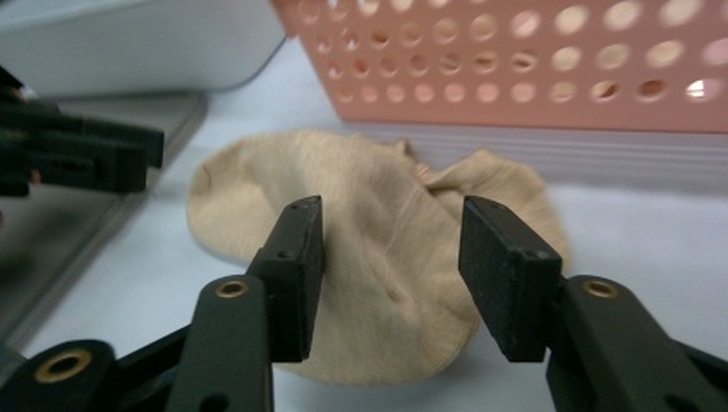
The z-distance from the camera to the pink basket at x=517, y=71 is 153 millimeters.
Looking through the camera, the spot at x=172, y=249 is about 198 millimeters away.
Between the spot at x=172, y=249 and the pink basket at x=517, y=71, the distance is 189 millimeters.
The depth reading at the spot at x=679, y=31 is 121 millimeters.
